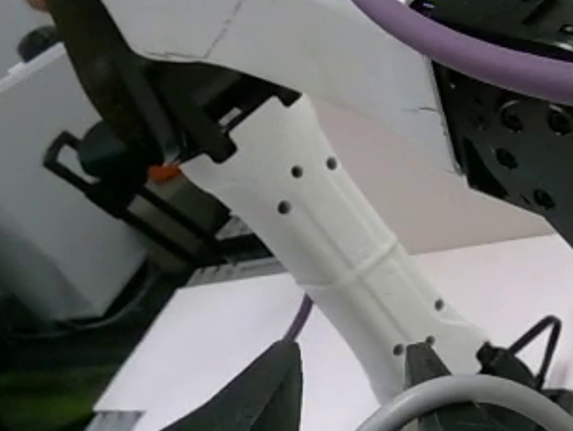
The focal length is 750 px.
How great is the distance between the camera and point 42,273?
9.361 feet

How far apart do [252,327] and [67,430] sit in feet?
5.791

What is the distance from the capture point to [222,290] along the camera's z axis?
0.983 m

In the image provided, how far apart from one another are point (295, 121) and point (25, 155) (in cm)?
246.7

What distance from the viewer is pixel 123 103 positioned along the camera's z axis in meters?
0.351

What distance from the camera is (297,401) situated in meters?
0.140

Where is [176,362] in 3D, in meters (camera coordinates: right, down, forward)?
(-0.129, 0.175, 0.899)

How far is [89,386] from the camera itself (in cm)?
256.2

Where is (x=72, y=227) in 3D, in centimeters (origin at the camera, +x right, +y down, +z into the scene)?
(-76.9, 4.8, 281.4)

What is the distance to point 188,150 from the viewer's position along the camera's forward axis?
0.364 meters

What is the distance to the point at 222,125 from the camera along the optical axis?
36.6cm

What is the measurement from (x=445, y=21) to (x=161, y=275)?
281.2cm

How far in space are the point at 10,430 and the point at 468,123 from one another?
270.6 centimetres

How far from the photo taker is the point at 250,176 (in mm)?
370

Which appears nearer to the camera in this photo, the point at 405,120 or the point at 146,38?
the point at 405,120

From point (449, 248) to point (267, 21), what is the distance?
0.570 metres

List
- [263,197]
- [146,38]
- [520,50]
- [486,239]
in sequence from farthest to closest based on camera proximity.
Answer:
[486,239]
[263,197]
[146,38]
[520,50]

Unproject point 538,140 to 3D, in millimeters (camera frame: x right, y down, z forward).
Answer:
(58, -17, 167)

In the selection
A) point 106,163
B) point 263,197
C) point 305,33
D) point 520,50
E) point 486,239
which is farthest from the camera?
point 106,163

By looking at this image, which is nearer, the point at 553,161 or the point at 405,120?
the point at 553,161

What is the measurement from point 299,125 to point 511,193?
0.201m

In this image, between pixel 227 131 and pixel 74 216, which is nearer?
pixel 227 131

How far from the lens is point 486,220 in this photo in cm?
73.1
